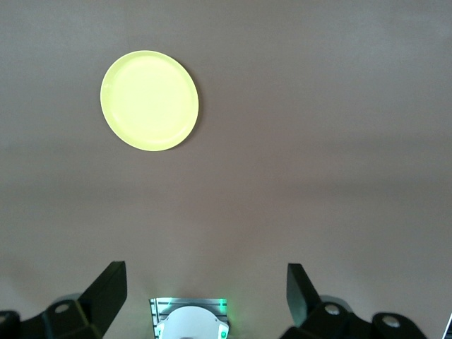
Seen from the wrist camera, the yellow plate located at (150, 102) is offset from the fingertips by 14 centimetres to the left.
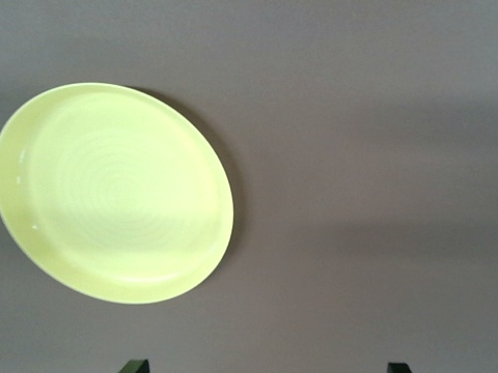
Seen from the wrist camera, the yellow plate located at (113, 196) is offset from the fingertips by 14 centimetres to the left.
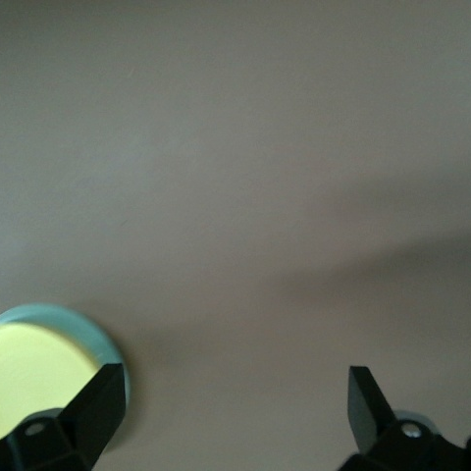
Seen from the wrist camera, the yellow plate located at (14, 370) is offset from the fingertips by 27 centimetres to the left.
